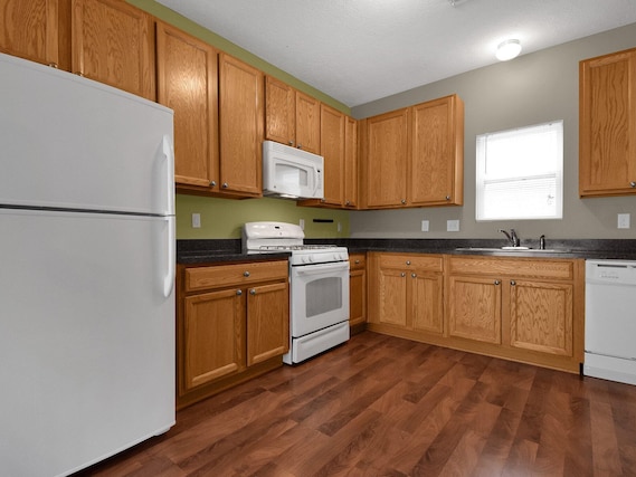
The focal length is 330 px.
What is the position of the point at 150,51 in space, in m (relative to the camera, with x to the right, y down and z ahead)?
(-1.05, -1.17, 2.02)

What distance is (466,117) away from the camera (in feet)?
11.4

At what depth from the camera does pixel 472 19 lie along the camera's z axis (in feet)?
8.47

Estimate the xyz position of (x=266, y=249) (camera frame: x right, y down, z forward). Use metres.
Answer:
(-0.48, 0.10, 3.00)

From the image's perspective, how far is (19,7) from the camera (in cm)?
155

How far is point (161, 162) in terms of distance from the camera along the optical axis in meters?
1.58

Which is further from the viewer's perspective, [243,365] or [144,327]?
[243,365]

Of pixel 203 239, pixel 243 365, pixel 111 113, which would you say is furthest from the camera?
pixel 203 239

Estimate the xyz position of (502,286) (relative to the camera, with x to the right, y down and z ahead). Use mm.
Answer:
(1532, 401, 2829)

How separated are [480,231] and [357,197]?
1.37 meters

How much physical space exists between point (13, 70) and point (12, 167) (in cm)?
34

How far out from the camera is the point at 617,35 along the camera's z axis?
279 cm

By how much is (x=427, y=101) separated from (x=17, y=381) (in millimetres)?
3842

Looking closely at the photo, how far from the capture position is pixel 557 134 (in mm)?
3070

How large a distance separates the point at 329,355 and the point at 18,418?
2.13 metres

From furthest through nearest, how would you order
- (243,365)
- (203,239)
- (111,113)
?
(203,239)
(243,365)
(111,113)

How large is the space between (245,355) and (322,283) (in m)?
0.94

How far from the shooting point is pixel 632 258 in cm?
238

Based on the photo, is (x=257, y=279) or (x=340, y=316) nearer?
(x=257, y=279)

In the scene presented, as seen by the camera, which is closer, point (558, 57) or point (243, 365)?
point (243, 365)

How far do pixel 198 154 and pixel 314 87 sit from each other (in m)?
2.04

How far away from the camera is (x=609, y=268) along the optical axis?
2.43m

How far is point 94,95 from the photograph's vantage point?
1339 mm
